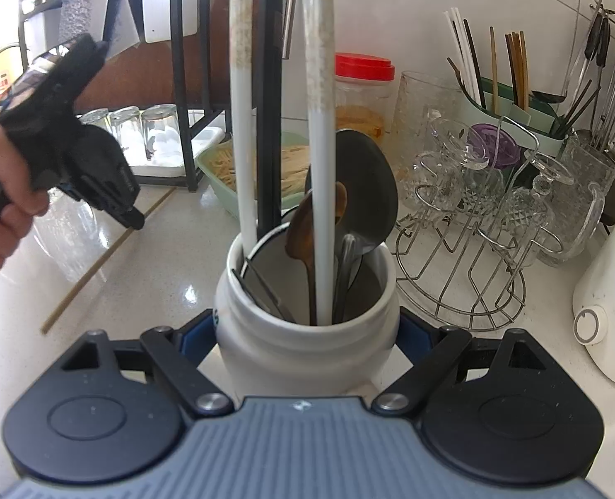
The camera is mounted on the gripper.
Range to pixel (254,442)?
a) 48 millimetres
b) 73 millimetres
Answer:
a
Range to the red-lid jar at (362,96)?
a) 327 millimetres
b) 178 millimetres
Answer:
a
Range to the white jar at (305,340)?
a) 165 millimetres
b) 88 millimetres
Answer:
b
Range to the pale green holder at (501,104)?
a) 819 millimetres
b) 505 millimetres
c) 312 millimetres
d) 1326 millimetres
Answer:
c
Range to pixel (377,328)?
a) 53 millimetres
b) 97 millimetres
c) 180 millimetres
Answer:
b
Range to pixel (402,287)?
a) 273 millimetres
b) 74 millimetres
c) 38 millimetres
d) 142 millimetres
Answer:
a
